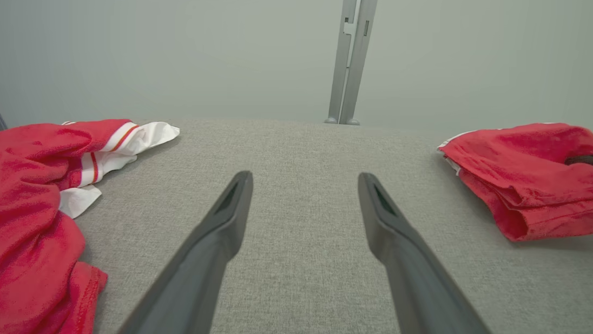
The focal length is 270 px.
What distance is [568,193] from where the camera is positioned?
0.222m

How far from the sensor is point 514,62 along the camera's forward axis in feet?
2.282

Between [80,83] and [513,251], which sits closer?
[513,251]

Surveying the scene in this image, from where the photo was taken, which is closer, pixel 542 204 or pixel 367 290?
pixel 367 290

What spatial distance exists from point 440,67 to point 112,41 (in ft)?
2.815

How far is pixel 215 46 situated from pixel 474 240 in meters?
0.681

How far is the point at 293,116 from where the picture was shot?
782 millimetres

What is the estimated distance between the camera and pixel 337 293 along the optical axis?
0.194 m

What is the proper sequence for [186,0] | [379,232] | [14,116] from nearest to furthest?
[379,232] → [186,0] → [14,116]

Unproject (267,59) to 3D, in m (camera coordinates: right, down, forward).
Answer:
(-0.077, -0.282, 0.692)

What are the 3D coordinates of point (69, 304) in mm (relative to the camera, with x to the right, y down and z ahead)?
(-149, 90, 165)

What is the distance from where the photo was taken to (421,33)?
25.94 inches

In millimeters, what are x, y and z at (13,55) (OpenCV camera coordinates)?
(-754, -297, 656)

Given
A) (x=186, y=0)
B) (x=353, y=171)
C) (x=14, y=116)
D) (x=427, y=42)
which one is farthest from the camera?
(x=14, y=116)

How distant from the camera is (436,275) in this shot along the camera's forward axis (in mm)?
64

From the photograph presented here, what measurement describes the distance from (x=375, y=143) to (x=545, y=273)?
9.21 inches

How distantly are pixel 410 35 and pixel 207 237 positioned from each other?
75.5cm

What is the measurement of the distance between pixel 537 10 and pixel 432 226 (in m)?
0.750

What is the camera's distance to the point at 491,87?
2.412 ft

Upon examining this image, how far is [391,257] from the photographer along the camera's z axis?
0.075m

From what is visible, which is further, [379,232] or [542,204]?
[542,204]

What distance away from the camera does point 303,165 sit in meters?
0.322

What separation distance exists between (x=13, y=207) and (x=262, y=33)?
60.9cm
